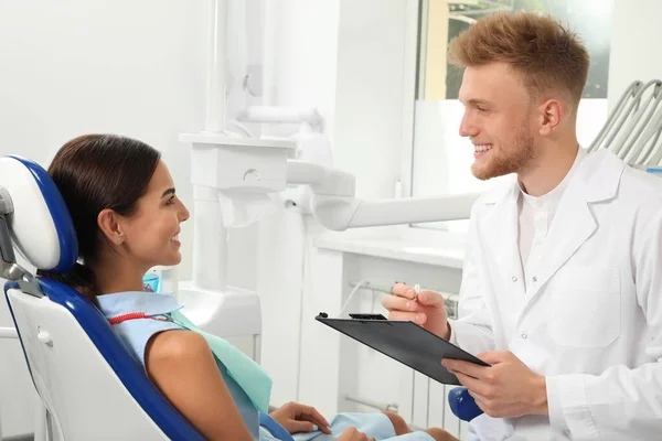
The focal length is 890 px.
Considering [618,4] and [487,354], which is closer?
[487,354]

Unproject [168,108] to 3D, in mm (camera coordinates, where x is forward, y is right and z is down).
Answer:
(3180, -579, -398)

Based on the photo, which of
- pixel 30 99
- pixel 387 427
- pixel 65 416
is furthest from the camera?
pixel 30 99

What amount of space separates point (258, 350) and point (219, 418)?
1279 millimetres

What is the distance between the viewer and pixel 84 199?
1498mm

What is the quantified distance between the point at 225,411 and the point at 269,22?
2.21 metres

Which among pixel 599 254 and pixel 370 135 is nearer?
pixel 599 254

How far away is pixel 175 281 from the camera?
288 centimetres

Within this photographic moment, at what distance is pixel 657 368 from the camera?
1.51m

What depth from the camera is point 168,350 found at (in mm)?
1402

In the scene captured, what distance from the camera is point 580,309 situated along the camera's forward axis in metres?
1.60

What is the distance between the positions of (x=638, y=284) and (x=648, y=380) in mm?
166

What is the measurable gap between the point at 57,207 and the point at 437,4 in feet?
7.27

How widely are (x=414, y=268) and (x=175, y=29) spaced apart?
1.20 metres

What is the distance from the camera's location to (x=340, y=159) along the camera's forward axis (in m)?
3.17

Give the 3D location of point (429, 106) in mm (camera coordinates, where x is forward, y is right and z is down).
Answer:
(3318, 367, -424)

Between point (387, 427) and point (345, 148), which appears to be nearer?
point (387, 427)

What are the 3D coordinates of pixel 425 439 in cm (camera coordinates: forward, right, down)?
(171, 18, 42)

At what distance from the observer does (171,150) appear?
319cm

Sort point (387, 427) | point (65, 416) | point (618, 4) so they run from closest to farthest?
1. point (65, 416)
2. point (387, 427)
3. point (618, 4)

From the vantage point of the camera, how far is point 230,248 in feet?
11.1

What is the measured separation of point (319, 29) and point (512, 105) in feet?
5.24

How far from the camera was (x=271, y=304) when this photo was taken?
3400 mm
